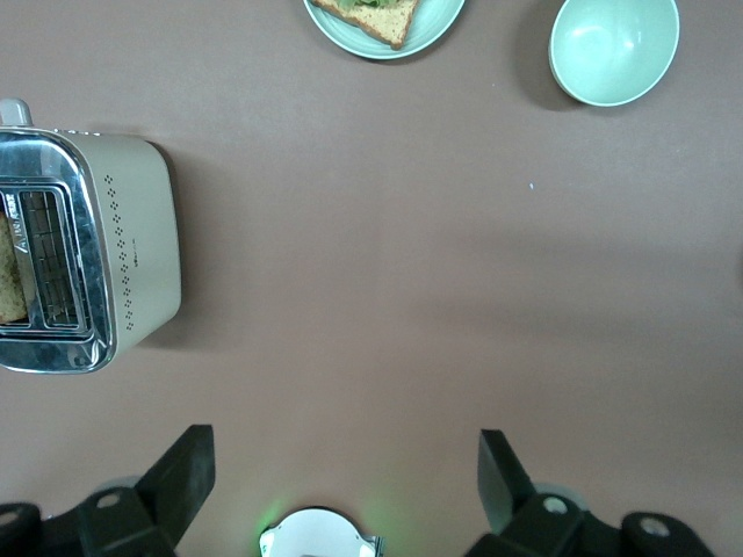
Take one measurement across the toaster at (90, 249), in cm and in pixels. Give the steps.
Physical span ≈ 25.2 cm
Endpoints: (90, 132), (90, 371)
Apparent span = 371 − 132 = 239 px
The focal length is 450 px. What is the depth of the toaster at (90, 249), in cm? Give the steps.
Depth = focal length × physical span / apparent span = 450 × 25.2 / 239 = 47.4 cm
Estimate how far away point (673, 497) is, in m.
0.689
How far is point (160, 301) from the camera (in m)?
0.559
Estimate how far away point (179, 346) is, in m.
0.652
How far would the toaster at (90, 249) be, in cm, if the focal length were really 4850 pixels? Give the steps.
Depth = focal length × physical span / apparent span = 4850 × 25.2 / 239 = 511.4 cm
